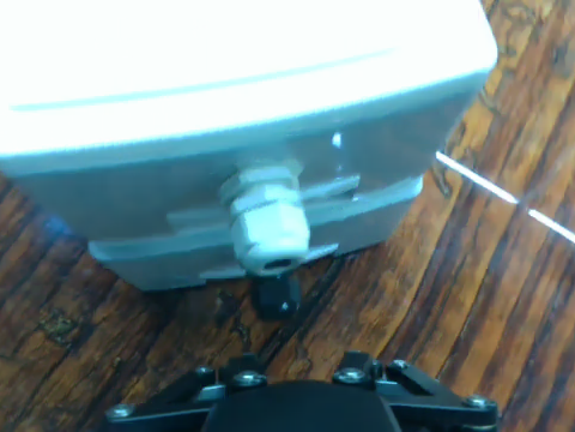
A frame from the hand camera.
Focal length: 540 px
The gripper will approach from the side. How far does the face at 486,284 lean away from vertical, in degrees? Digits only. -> 90
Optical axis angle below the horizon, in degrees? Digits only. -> 72
